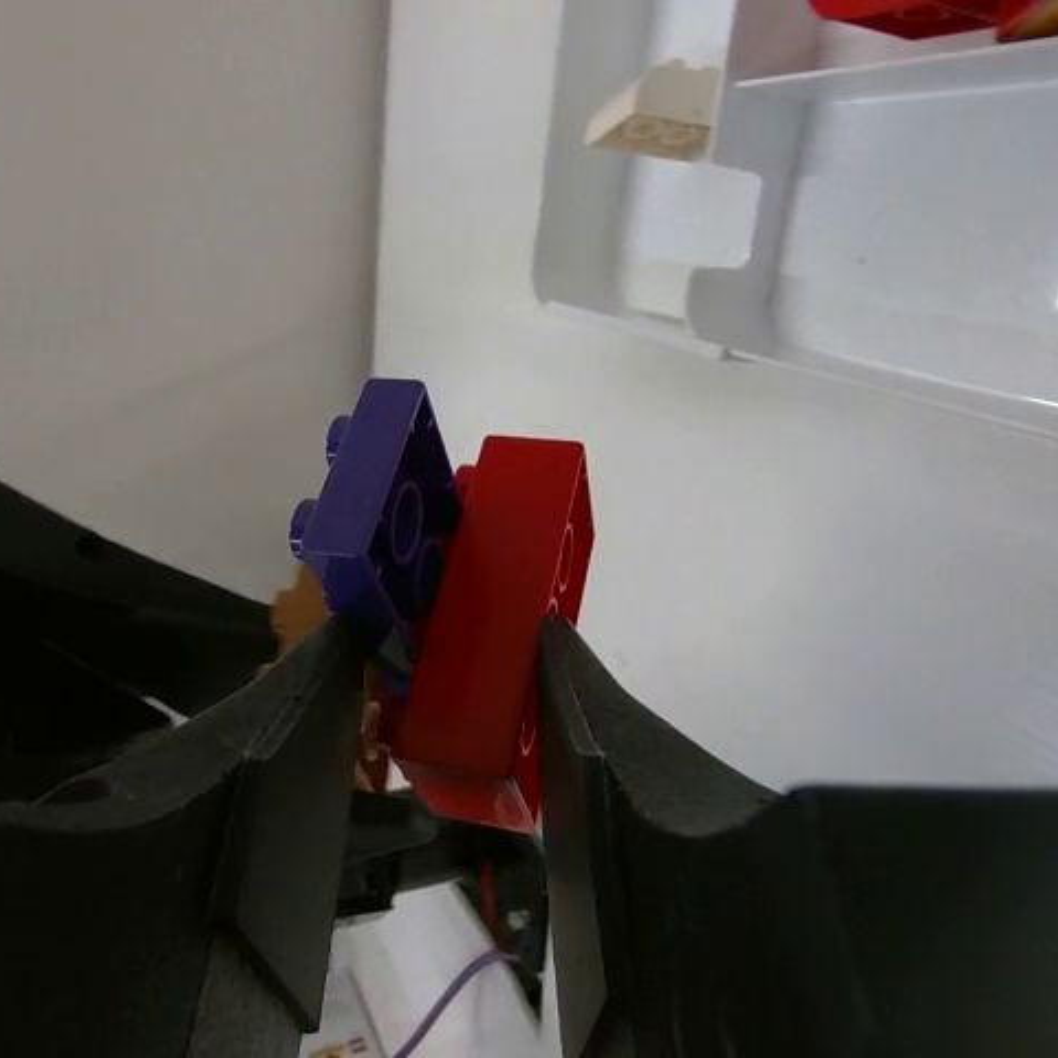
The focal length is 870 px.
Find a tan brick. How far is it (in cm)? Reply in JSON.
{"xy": [657, 111], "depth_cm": 29.5}
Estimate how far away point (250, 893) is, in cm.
7.7
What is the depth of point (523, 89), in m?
0.462
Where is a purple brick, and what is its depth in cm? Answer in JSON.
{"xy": [386, 497], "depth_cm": 11.9}
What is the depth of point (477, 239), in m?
0.522
